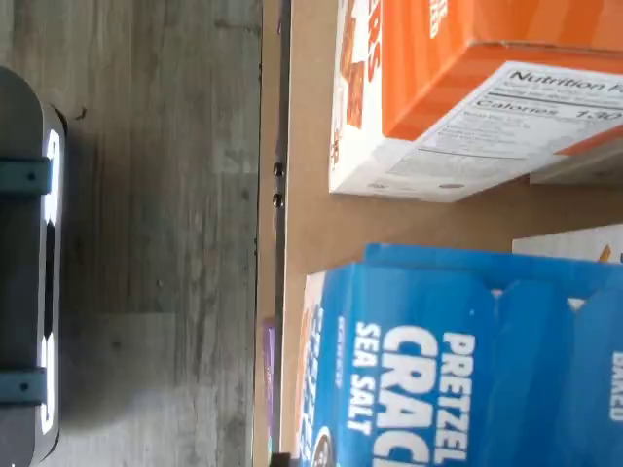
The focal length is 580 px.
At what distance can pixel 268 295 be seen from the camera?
3.177 ft

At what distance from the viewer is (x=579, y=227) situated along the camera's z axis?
0.35 m

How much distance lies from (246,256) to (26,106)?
0.45 metres

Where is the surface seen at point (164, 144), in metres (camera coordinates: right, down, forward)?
(-0.273, -0.176, 1.039)

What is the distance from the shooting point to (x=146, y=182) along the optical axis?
1030 millimetres

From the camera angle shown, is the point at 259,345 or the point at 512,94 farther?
the point at 259,345

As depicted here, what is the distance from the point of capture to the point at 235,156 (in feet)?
3.46

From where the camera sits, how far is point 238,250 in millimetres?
1041

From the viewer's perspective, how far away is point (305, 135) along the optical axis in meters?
0.33

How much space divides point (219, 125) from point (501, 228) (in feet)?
2.60

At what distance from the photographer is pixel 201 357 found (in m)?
1.02

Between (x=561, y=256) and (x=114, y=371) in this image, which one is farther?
(x=114, y=371)

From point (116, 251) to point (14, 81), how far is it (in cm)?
38.5

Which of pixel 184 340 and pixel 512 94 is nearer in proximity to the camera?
pixel 512 94

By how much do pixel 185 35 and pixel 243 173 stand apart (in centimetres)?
26.9

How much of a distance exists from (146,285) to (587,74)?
37.68 inches

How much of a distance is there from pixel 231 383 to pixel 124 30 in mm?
649

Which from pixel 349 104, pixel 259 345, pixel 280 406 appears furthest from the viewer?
pixel 259 345

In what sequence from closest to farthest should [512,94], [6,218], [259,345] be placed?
[512,94] < [6,218] < [259,345]

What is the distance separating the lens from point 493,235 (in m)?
0.34

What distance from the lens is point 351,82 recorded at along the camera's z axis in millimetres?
261

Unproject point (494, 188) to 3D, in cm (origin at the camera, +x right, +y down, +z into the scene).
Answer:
(10.1, -3.2, 34.1)

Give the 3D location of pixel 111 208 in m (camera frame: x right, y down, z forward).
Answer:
(-0.360, -0.061, 1.018)
